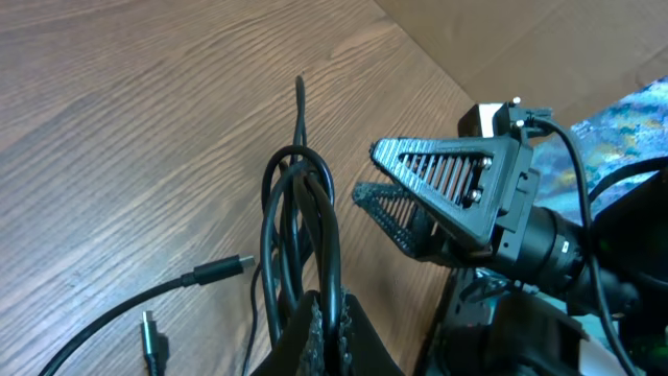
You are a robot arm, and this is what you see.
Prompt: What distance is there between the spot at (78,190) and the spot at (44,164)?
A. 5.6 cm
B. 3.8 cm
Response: B. 3.8 cm

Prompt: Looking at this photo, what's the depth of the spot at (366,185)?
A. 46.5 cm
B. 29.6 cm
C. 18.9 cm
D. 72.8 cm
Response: B. 29.6 cm

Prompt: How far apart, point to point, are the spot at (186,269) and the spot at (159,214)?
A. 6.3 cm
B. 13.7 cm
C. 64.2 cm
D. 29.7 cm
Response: A. 6.3 cm

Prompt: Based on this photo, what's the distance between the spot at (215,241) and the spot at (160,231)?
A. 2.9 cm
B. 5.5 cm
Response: B. 5.5 cm

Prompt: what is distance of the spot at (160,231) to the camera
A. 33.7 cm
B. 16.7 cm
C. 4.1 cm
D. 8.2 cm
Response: A. 33.7 cm

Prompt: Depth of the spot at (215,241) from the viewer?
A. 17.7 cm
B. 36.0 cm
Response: B. 36.0 cm

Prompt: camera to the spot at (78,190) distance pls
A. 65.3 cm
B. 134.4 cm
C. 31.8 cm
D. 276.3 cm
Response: C. 31.8 cm

